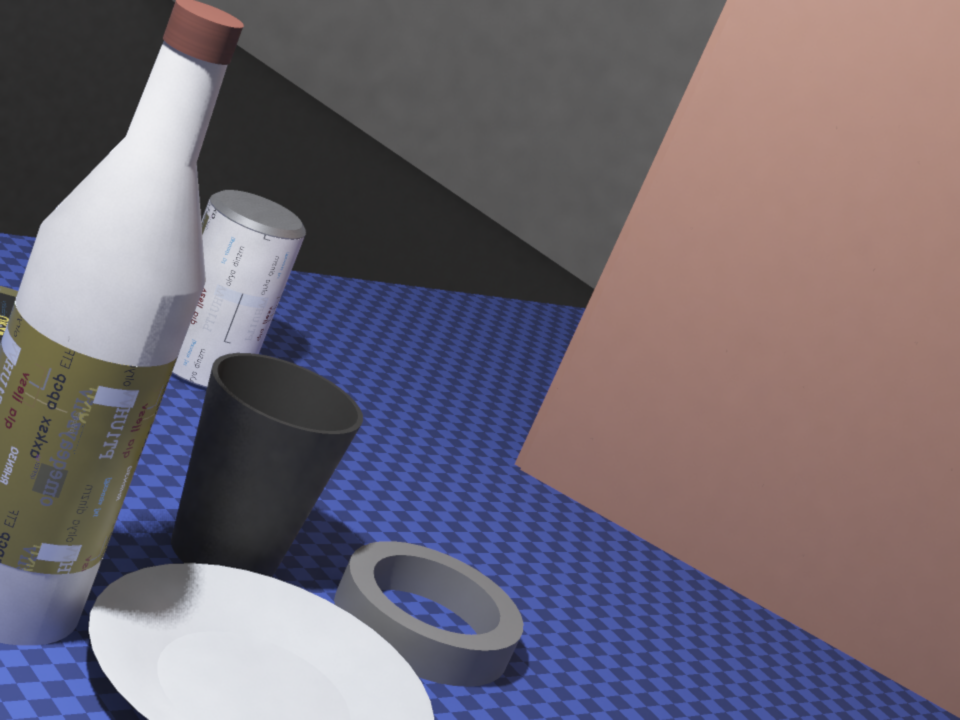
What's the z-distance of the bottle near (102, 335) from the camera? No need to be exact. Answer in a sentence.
In this image, the depth of the bottle near (102, 335) is roughly 73cm.
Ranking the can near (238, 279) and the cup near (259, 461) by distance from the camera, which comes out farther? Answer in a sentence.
Given the can near (238, 279) and the cup near (259, 461), the farther one from the lens is the can.
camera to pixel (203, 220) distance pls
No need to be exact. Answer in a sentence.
From where the picture was taken, pixel (203, 220) is about 111cm away.
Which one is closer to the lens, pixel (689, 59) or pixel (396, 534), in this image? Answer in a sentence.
Of pixel (689, 59) and pixel (396, 534), nearest the camera position is pixel (396, 534).
